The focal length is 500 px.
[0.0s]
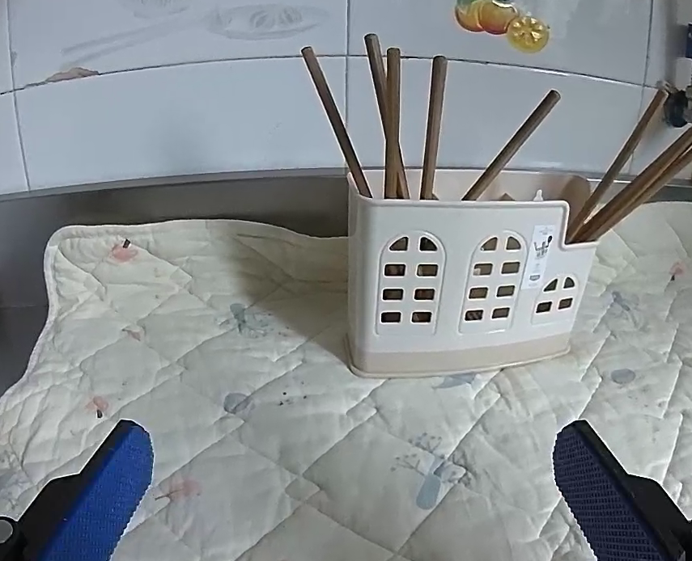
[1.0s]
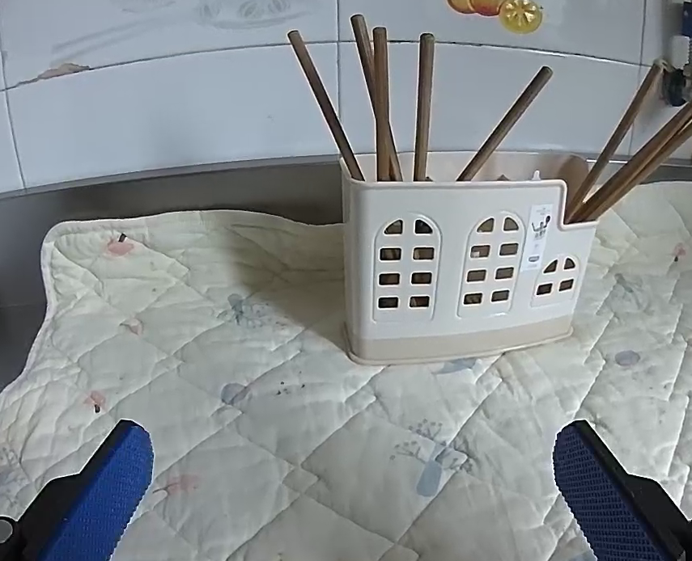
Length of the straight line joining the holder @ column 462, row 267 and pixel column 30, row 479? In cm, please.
32.9cm

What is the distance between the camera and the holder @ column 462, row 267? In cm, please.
33.7cm

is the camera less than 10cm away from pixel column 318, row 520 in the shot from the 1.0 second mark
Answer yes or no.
No

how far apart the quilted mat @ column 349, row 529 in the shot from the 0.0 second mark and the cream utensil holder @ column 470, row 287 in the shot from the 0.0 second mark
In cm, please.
18.4cm

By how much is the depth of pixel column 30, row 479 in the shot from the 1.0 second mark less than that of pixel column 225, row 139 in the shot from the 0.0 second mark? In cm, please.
18.5cm

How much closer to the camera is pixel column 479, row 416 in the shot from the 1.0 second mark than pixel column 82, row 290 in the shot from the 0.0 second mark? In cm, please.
12.7cm

